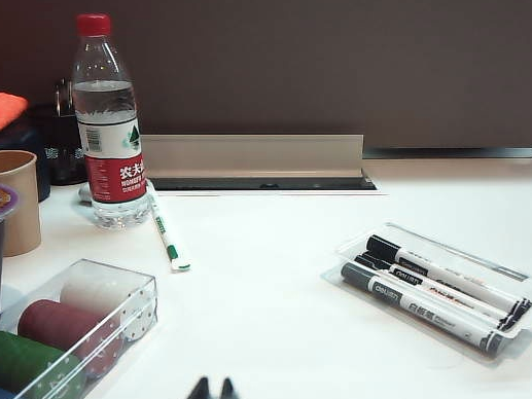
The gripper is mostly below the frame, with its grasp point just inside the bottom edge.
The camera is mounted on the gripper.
**Checking alignment with the green-and-white pen at (x=178, y=262): does the arm go left or right? Answer in a sentence.**
I'd say left.

**If the gripper were to line up with the box at (x=25, y=383), would it shift left or right? Answer in a sentence.**
It's left for the box at (x=25, y=383).

